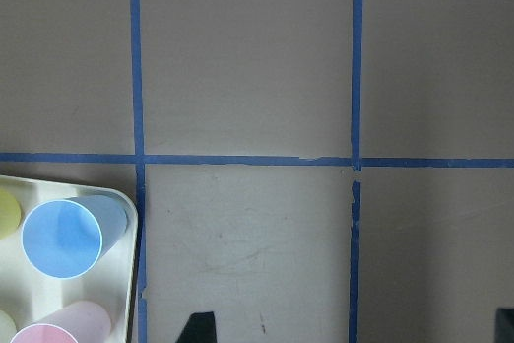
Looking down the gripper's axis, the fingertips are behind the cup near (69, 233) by 314 mm.
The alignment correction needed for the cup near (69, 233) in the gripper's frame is 277 mm left and 60 mm down.
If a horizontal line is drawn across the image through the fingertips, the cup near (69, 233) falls above it.
